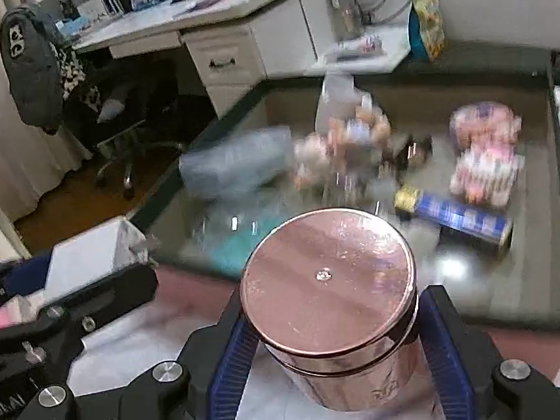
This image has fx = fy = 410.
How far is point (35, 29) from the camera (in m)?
1.277
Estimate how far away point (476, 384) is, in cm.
7.1
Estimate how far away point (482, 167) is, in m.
0.261
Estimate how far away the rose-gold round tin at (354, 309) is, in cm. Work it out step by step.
True size: about 4.3 cm
Opposite edges: (244, 311), (416, 308)
Size in pixels = sqrt((416 - 244)^2 + (311 - 308)^2) = 172 px
Distance = focal length * true size / size in pixels = 410 * 4.3 / 172 = 10.2 cm
